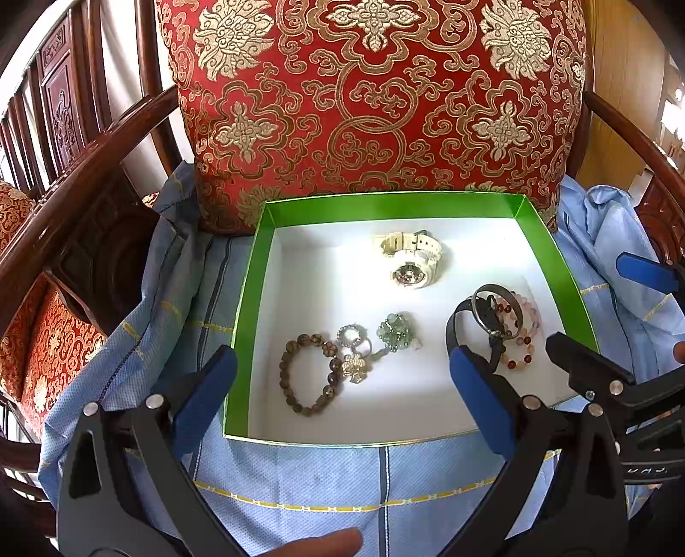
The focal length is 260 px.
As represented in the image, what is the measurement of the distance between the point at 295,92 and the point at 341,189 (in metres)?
0.100

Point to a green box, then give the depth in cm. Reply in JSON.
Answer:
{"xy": [248, 309], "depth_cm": 18.7}

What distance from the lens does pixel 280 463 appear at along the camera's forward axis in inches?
6.54

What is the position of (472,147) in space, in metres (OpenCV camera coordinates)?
(0.112, -0.107, 0.188)

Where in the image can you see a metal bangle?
(492, 296)

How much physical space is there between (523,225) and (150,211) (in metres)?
0.406

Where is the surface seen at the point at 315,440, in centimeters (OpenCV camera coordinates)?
(-2.1, 13.4, 17.8)

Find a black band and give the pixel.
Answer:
[456, 326]

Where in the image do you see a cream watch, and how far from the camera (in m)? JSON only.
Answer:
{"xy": [411, 262], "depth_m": 0.224}

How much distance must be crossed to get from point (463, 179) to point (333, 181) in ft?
0.398

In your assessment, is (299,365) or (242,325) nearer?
(242,325)

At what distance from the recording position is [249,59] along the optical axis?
140 mm

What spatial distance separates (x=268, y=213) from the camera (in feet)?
0.792

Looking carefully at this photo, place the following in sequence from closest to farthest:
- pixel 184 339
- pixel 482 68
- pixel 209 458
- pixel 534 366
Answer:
pixel 482 68
pixel 209 458
pixel 534 366
pixel 184 339

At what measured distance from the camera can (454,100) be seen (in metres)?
0.159

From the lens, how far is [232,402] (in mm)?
141

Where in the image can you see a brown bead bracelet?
(306, 373)

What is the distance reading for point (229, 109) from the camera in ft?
0.576

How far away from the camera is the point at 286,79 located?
0.512 ft

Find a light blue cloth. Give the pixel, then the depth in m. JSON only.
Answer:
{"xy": [326, 480], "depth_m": 0.158}

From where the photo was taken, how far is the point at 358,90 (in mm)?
163

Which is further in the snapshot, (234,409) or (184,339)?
(184,339)

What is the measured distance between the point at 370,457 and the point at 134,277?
0.881 feet
